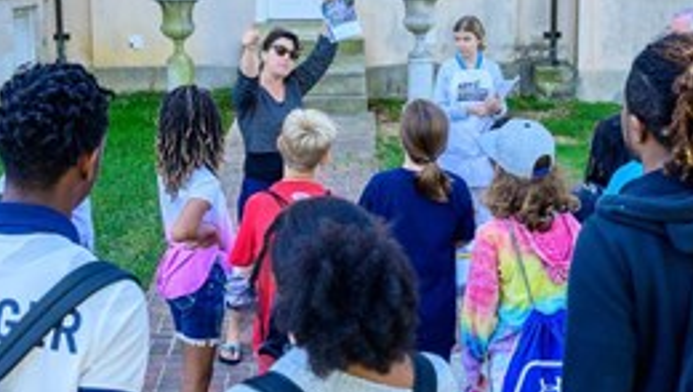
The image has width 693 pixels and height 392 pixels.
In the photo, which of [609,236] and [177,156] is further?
[177,156]

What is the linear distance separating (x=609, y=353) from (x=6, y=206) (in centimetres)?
123

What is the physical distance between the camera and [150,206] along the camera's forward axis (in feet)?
31.6

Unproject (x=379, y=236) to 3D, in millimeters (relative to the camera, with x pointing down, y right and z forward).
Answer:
(80, 66, 2338)

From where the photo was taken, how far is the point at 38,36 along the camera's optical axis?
16558 mm

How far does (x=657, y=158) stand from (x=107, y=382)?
1.21 m

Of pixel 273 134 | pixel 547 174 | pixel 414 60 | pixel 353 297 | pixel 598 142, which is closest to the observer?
pixel 353 297

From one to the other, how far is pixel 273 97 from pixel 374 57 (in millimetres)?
10138

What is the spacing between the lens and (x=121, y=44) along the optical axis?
652 inches

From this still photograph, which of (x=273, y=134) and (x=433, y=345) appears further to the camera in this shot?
(x=273, y=134)

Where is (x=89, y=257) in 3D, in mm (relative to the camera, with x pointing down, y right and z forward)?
(121, -507, 2288)

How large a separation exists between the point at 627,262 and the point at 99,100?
1.13 metres

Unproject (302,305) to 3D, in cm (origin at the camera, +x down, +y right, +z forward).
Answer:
(21, -8, 221)

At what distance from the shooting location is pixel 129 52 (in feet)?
54.4

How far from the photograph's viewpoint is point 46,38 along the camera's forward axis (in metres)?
16.7

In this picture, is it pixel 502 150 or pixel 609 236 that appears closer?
pixel 609 236

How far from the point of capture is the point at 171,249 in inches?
182

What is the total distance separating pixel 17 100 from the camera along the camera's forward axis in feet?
7.53

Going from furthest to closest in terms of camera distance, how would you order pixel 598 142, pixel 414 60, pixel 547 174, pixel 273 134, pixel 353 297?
pixel 414 60
pixel 273 134
pixel 598 142
pixel 547 174
pixel 353 297

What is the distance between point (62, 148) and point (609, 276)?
44.1 inches

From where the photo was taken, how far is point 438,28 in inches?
634

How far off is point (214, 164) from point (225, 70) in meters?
12.1

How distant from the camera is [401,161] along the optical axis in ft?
37.3
